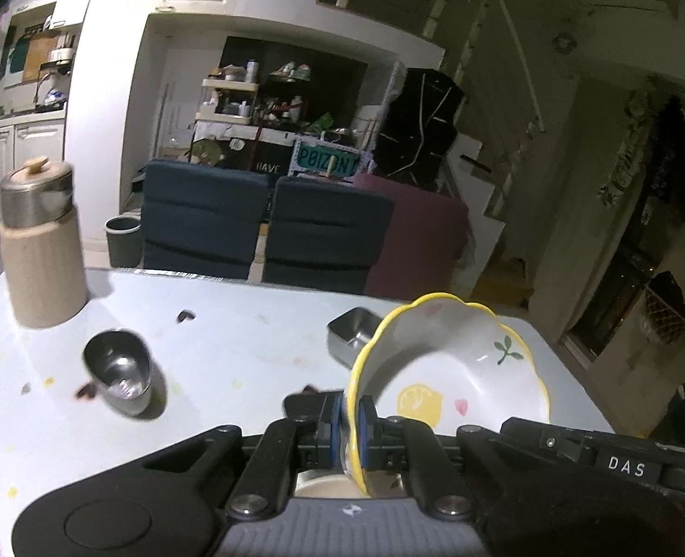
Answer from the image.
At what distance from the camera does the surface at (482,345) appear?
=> About 0.20 metres
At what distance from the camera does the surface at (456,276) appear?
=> About 2.52 metres
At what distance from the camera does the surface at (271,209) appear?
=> About 0.95 metres
